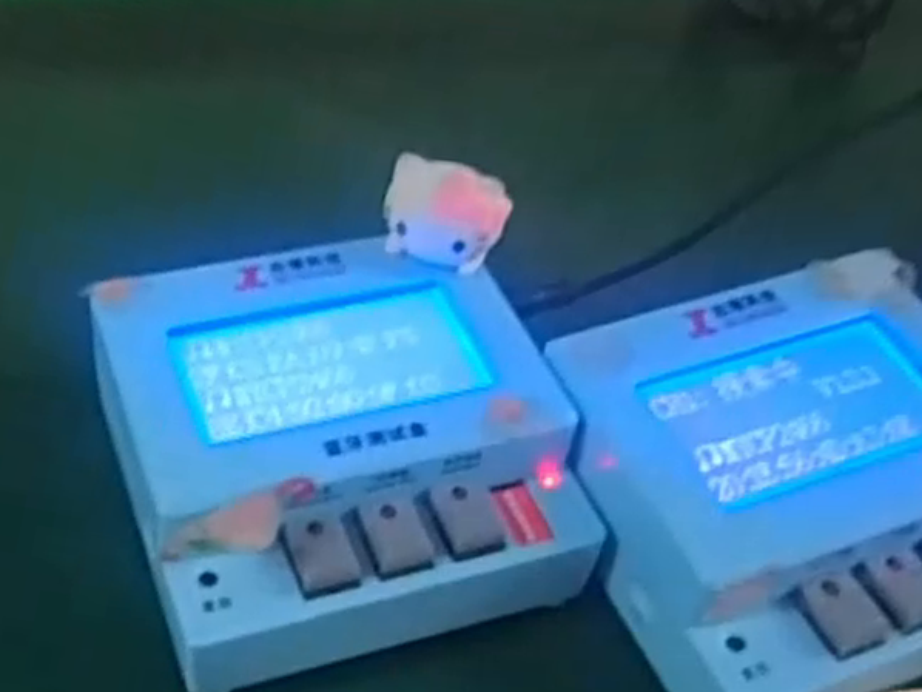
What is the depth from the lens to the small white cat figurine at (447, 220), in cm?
29.3
